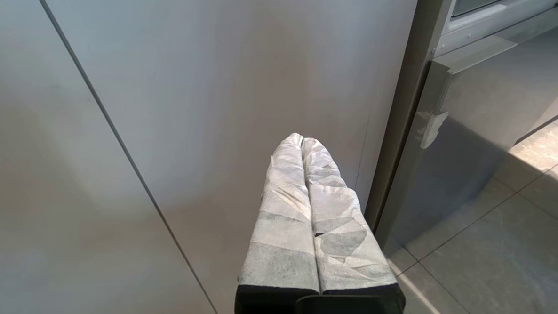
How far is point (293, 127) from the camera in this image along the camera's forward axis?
0.55m

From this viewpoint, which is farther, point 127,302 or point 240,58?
point 127,302

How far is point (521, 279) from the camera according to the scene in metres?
1.07

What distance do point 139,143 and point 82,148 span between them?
66mm

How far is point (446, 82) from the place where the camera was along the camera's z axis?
23.04 inches

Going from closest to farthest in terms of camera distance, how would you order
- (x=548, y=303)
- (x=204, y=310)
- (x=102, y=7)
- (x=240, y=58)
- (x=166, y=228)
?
(x=102, y=7) → (x=240, y=58) → (x=166, y=228) → (x=204, y=310) → (x=548, y=303)

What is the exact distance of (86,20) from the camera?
0.962 feet

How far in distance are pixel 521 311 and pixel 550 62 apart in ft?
2.60

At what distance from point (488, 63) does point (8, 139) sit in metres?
0.78

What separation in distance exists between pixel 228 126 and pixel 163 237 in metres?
0.25

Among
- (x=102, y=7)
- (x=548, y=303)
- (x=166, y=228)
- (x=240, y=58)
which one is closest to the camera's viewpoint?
(x=102, y=7)

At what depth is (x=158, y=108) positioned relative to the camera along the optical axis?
15.37 inches

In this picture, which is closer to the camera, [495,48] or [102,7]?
[102,7]

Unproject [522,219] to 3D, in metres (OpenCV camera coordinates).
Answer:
(0.979, 0.250, 1.222)

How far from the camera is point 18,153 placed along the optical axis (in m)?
0.33

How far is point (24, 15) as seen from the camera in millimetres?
267

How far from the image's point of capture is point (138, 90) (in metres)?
0.36

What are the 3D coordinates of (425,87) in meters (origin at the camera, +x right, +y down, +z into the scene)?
(0.303, -0.144, 0.640)

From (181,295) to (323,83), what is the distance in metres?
0.58

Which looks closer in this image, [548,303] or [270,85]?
[270,85]

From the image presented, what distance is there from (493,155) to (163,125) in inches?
42.99

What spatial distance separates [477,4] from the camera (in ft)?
2.02

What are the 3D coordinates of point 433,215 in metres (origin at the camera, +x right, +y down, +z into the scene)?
(0.559, 0.214, 1.104)
